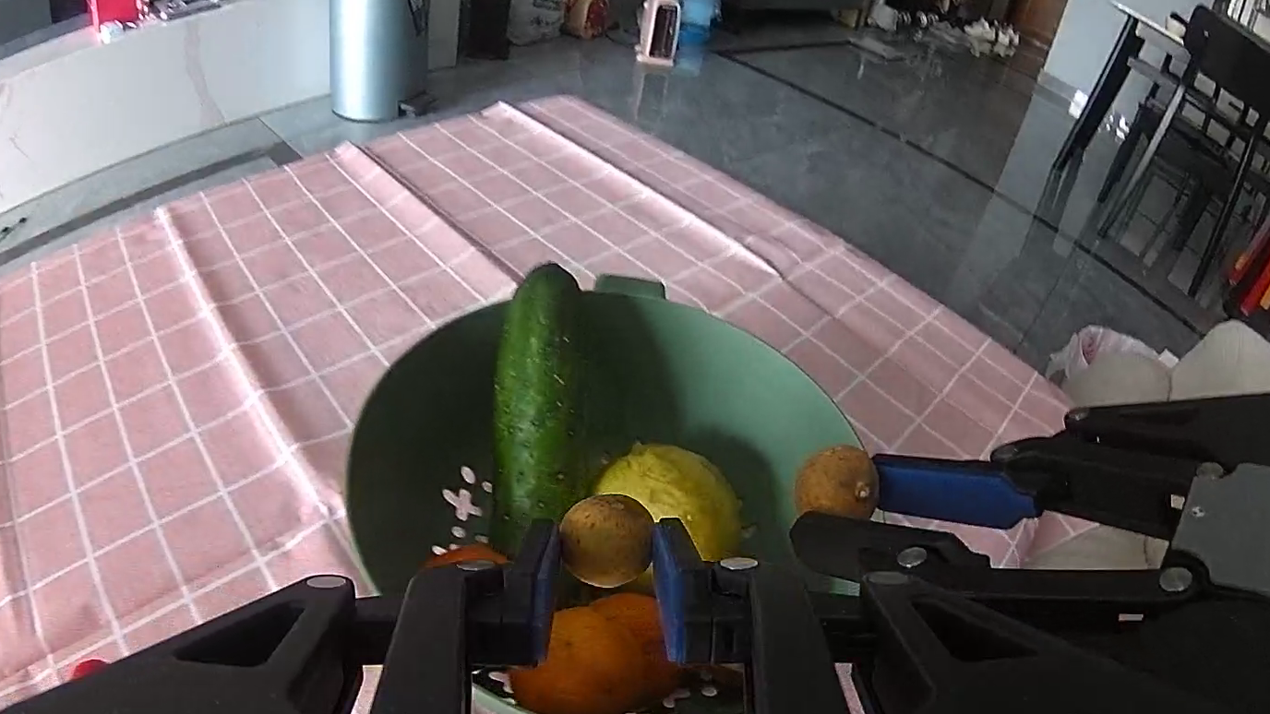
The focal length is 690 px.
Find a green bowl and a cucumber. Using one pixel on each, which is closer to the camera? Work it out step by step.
Green bowl: pixel (668, 374), depth ≈ 32.2 cm
Cucumber: pixel (535, 391), depth ≈ 25.9 cm
Compare the depths: 25.9 < 32.2
Closer: cucumber
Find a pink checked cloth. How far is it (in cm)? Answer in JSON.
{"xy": [110, 446], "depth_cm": 29.1}
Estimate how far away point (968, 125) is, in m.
2.351
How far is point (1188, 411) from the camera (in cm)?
13.6
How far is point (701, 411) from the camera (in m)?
0.323
